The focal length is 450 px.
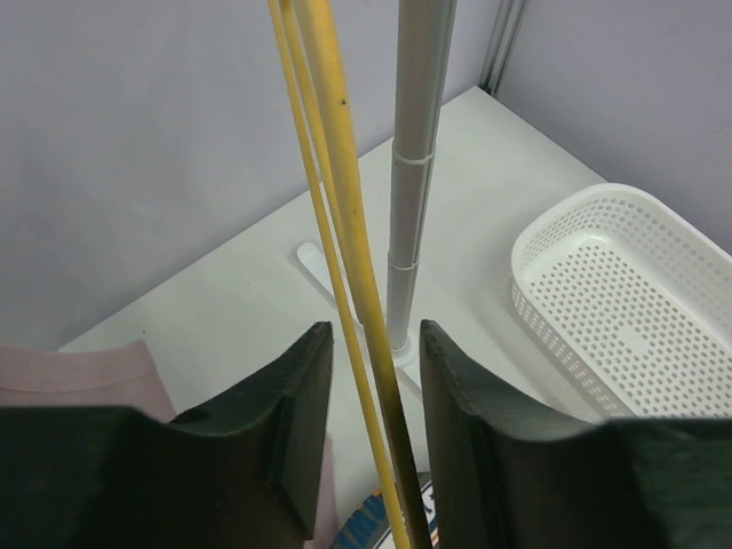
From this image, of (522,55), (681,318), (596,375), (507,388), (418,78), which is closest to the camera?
(507,388)

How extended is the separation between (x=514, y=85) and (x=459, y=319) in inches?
18.62

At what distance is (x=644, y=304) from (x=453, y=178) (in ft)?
1.050

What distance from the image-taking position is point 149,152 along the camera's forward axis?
45.9 cm

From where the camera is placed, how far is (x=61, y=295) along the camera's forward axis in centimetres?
51.1

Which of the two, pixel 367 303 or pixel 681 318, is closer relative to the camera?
pixel 367 303

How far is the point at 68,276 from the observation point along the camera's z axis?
0.498 m

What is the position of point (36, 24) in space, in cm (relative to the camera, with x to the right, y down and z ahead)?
(-24.5, -18.3, 32.3)

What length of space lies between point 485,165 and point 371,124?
192 millimetres

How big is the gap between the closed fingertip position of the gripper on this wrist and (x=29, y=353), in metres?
0.223

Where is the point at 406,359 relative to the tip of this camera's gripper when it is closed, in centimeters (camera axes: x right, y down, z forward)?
(4.0, 8.1, 37.9)

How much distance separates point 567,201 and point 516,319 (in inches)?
6.48

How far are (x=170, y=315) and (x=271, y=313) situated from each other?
0.130m

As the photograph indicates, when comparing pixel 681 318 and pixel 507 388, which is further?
pixel 681 318

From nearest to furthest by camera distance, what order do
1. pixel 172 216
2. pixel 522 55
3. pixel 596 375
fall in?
pixel 596 375
pixel 172 216
pixel 522 55

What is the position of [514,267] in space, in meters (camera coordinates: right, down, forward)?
(0.165, -0.010, 0.519)

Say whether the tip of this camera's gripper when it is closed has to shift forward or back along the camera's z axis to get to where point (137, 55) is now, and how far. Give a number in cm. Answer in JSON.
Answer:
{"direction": "forward", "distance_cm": 23.5}

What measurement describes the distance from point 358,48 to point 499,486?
590 mm

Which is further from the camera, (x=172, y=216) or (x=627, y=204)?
(x=627, y=204)

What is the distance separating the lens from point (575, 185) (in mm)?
693

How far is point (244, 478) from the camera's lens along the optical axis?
0.181 ft

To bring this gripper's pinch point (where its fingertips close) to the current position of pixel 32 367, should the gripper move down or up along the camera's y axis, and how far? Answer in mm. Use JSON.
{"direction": "down", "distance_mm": 34}

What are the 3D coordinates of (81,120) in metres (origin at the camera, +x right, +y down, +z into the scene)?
(-0.257, -0.137, 0.391)

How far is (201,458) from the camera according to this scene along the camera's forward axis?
45 millimetres

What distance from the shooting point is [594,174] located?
0.705m

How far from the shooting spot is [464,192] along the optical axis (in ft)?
2.235

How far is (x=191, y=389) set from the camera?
0.531 metres
